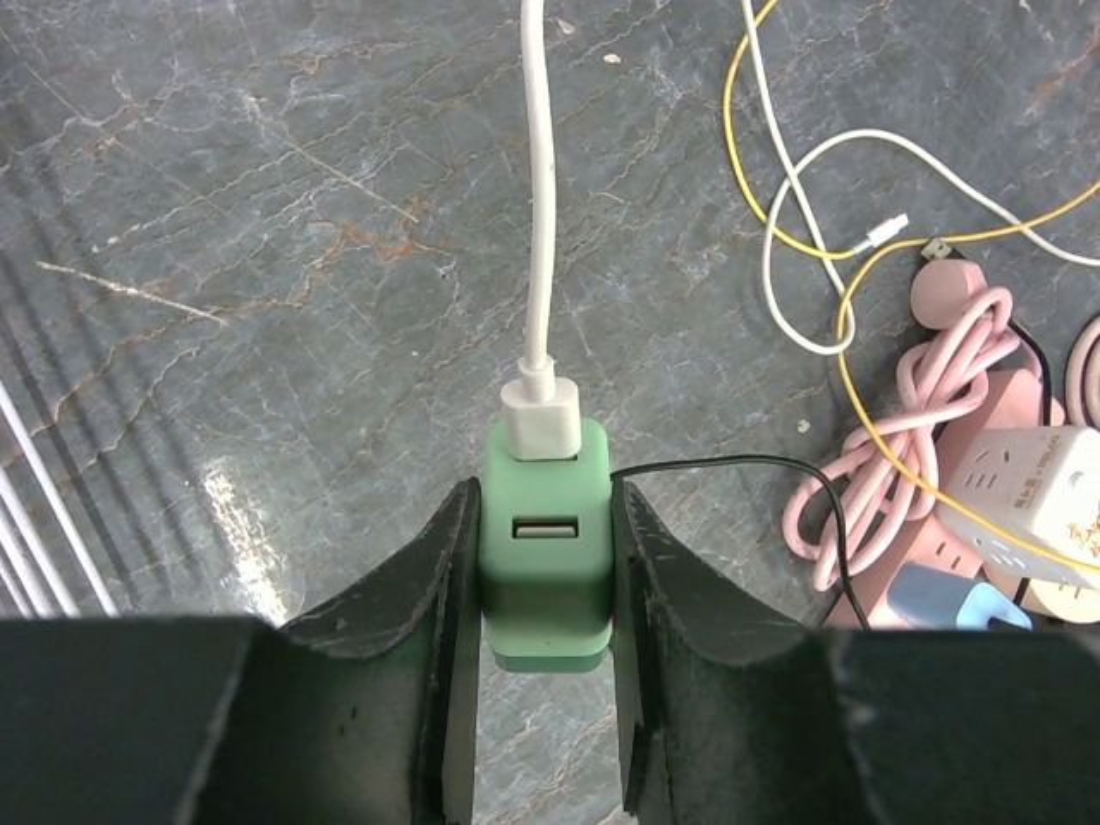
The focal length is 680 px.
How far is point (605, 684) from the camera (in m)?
0.317
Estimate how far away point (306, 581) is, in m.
0.279
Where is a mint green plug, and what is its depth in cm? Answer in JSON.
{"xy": [543, 549], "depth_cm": 12.3}
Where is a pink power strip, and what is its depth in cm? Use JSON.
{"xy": [1009, 404], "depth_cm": 35.1}
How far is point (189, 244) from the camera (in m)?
0.265
